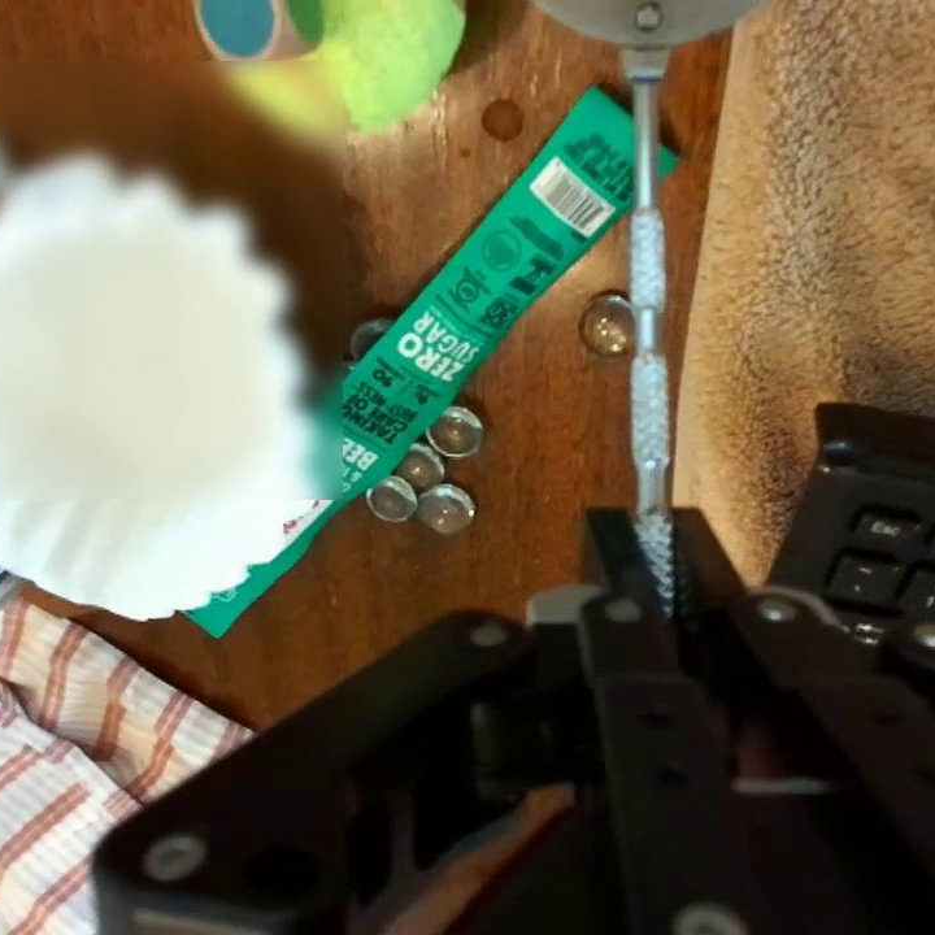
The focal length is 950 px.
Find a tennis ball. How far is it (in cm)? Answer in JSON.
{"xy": [359, 82], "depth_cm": 21.2}
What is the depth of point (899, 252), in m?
0.250
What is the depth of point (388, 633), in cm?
37.4
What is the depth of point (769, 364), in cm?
26.8
